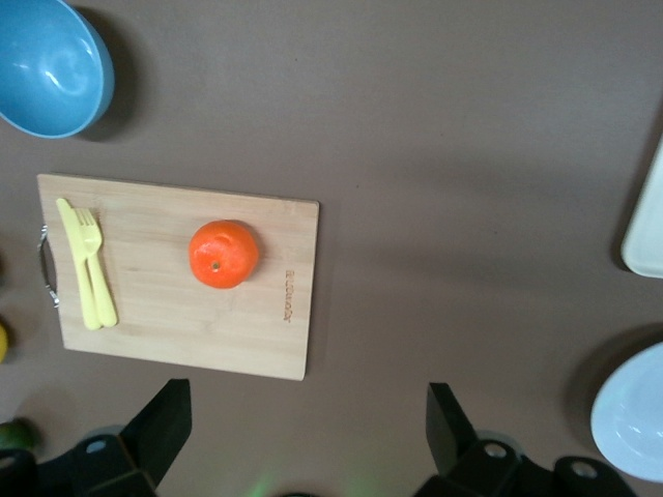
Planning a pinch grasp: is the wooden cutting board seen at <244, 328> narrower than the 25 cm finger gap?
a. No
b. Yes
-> a
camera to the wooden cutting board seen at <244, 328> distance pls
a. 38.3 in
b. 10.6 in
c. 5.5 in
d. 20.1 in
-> d
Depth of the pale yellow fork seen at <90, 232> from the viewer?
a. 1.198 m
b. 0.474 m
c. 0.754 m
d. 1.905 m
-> b
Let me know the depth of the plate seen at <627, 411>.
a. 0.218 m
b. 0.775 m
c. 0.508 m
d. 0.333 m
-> c
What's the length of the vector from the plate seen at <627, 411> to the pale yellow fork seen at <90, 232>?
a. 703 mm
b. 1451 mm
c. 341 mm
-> a
